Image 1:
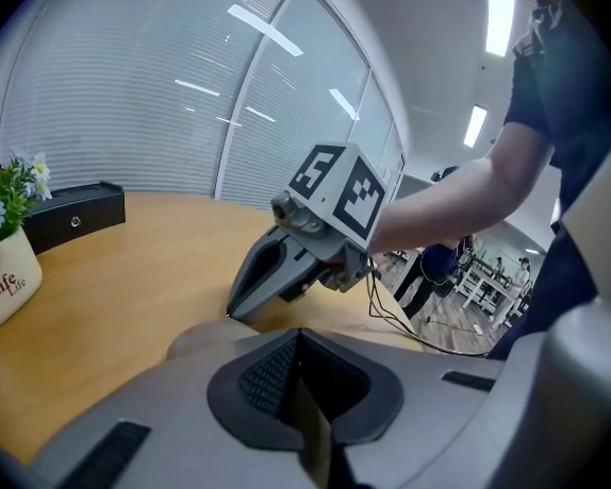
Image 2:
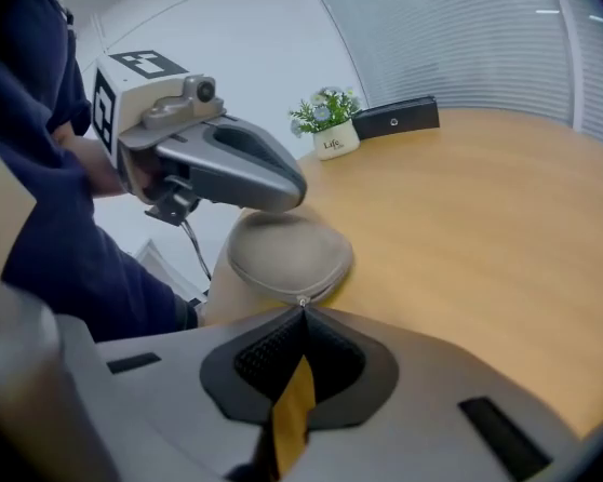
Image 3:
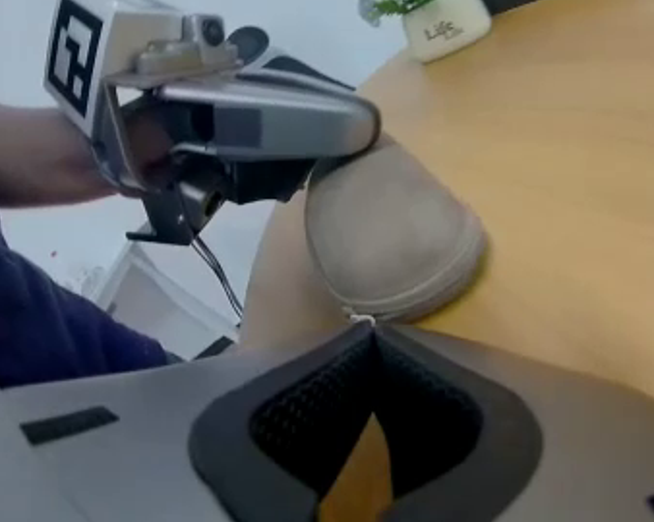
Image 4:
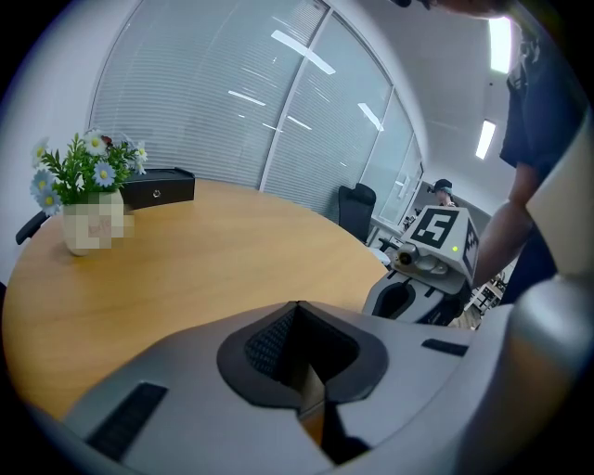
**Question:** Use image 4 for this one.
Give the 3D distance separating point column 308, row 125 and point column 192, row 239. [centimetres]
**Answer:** 107.1 centimetres

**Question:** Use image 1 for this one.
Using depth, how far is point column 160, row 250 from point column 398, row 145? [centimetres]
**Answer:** 367.0 centimetres

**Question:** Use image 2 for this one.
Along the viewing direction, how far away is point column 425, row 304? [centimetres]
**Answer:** 9.7 centimetres

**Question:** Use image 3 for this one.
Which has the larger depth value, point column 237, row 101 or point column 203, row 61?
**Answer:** point column 203, row 61

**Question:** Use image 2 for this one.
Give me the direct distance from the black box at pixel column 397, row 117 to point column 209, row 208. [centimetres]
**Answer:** 116.6 centimetres

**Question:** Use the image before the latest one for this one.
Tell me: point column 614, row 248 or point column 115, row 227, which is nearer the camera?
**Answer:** point column 614, row 248

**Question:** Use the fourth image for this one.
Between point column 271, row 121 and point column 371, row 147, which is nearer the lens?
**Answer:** point column 271, row 121

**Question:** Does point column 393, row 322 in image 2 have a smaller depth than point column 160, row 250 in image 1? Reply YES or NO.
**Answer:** YES

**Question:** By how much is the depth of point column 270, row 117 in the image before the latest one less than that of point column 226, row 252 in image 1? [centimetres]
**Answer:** 17.4 centimetres

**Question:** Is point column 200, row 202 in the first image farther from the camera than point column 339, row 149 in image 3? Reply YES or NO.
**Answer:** YES

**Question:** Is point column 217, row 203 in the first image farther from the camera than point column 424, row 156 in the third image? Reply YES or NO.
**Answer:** YES

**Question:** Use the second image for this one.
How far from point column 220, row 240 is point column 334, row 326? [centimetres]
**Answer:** 126.4 centimetres

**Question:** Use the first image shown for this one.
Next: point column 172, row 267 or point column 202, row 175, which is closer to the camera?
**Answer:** point column 172, row 267

